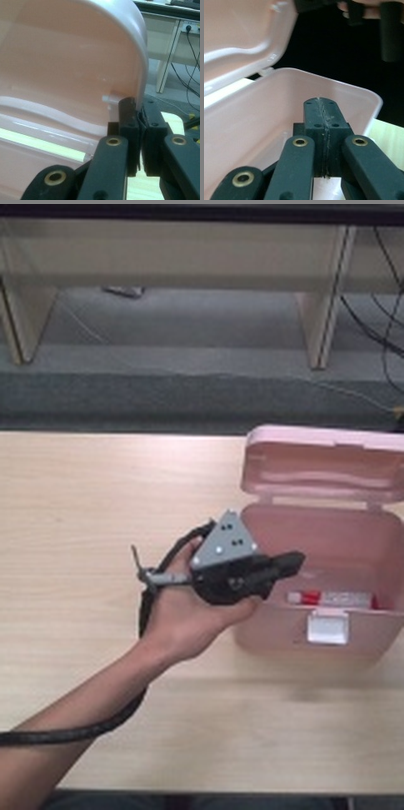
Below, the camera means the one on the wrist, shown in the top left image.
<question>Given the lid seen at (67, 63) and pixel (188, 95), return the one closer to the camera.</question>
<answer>the lid seen at (67, 63)</answer>
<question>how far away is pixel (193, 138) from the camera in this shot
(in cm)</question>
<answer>Around 119.4 centimeters.</answer>
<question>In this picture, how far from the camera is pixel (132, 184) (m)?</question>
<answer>0.296 meters.</answer>
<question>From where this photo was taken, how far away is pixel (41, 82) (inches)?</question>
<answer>I'd estimate 7.3 inches.</answer>
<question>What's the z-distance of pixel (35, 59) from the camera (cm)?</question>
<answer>17.4 centimeters from the camera.</answer>
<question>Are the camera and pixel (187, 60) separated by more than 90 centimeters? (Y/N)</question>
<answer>Y</answer>
